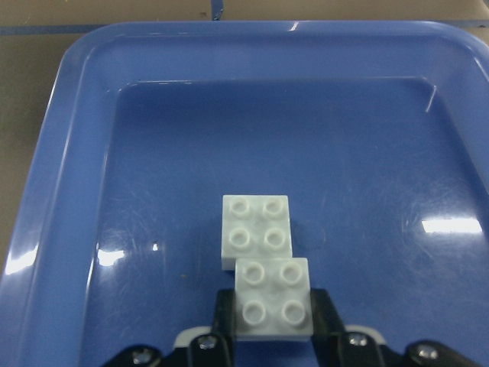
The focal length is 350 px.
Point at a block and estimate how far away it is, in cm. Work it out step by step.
Location: (255, 219)
Opposite edges: (221, 232), (289, 232)
Span in pixels = 289 - 221 = 68 px
True span: about 3.1 cm
Distance = focal length * true span / span in pixels = 350 * 3.1 / 68 = 16.0 cm
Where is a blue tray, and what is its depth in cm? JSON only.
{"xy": [355, 118], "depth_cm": 22.7}
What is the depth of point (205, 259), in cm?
17.5
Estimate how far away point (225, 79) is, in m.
0.24
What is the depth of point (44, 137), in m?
0.17
